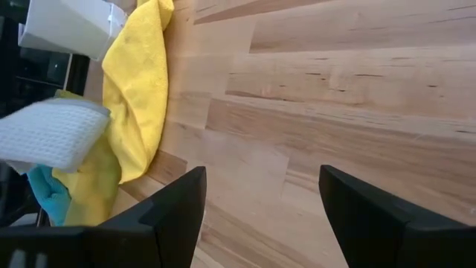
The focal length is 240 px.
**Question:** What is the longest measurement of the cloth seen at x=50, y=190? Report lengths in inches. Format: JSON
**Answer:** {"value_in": 3.3}

